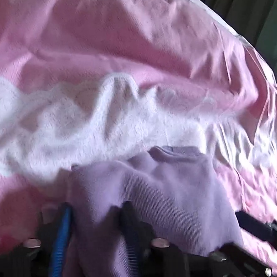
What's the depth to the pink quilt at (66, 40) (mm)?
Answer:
236 millimeters
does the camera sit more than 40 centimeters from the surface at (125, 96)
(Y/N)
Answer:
N
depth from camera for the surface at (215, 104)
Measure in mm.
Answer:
300 millimeters
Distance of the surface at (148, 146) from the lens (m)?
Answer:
0.243 meters
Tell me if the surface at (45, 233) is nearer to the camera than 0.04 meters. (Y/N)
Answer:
N
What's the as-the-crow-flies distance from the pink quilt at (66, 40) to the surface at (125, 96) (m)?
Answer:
0.127 meters
